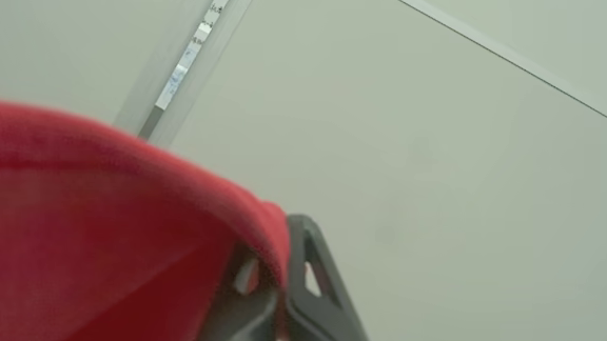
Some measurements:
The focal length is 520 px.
(1) What depth does the camera see pixel (77, 55) at? (in millimetres) Roughly is fine.
Solution: 774 millimeters.
(2) I'd like to know the distance between pixel (507, 53) and pixel (573, 282). (in millimetres) Roughly is fine.
Solution: 400 millimeters.
(3) Estimate the distance from the camera to pixel (565, 12). (in millimetres) Roughly is fine.
Solution: 951 millimeters.
(4) Along the viewing direction, how far away is pixel (573, 282)? (in millimetres) Roughly is fine.
Solution: 889 millimeters.
(5) How far are pixel (582, 115) and pixel (77, 55) from each other? (in millimetres) Roughly is fine.
Solution: 843 millimeters.
(6) Camera distance of pixel (398, 40)? (in millimetres) Roughly is fine.
Solution: 883 millimeters.
